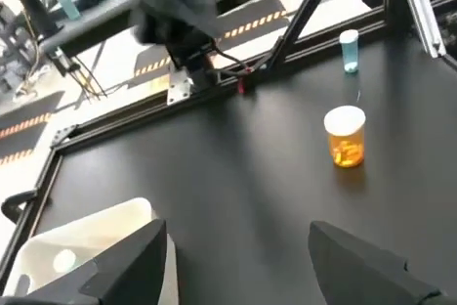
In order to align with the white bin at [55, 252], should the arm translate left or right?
My answer: left.
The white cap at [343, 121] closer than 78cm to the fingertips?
Yes.
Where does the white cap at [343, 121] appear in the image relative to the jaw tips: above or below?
In the image, the white cap at [343, 121] is above the jaw tips.
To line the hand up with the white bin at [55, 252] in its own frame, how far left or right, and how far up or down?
You'd move 22.4cm to the left and 18.8cm down.
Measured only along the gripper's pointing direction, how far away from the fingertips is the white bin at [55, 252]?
27.3cm or so.
